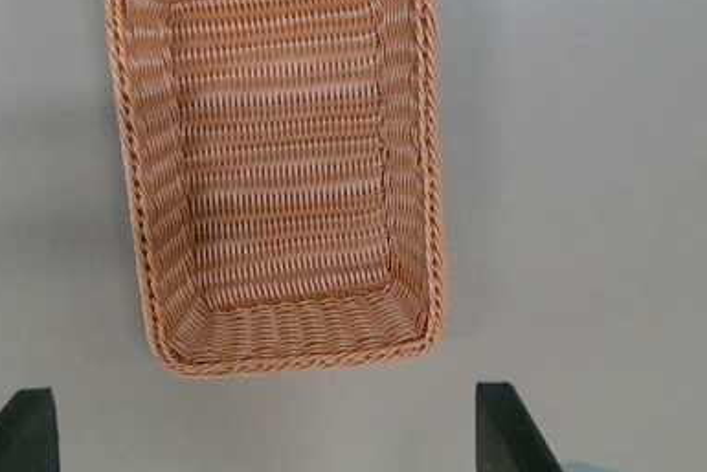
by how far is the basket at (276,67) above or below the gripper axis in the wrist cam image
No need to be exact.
7 cm up

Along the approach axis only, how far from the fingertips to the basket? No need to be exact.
44 cm

